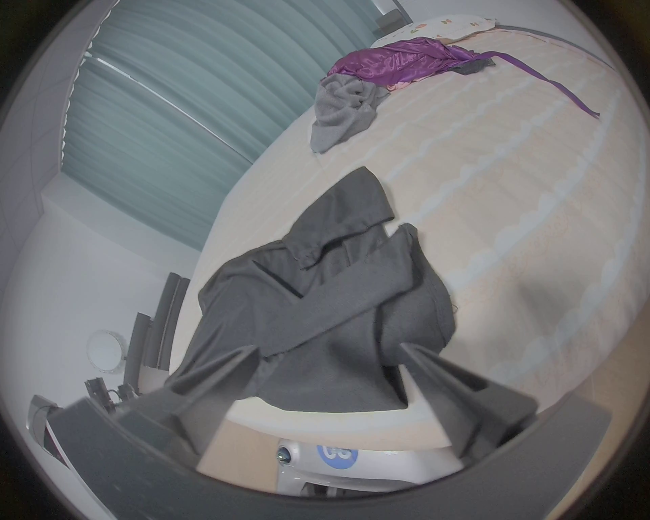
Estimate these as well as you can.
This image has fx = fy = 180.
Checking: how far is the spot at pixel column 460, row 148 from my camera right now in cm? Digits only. 14.8
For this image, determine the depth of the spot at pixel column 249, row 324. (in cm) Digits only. 26.2
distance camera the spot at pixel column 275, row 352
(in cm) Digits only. 18.7
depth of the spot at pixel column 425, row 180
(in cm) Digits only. 16.7
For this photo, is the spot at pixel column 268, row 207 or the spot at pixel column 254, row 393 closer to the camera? spot at pixel column 254, row 393
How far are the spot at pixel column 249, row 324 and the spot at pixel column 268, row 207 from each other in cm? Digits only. 29.6
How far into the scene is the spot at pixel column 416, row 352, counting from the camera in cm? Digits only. 7.9
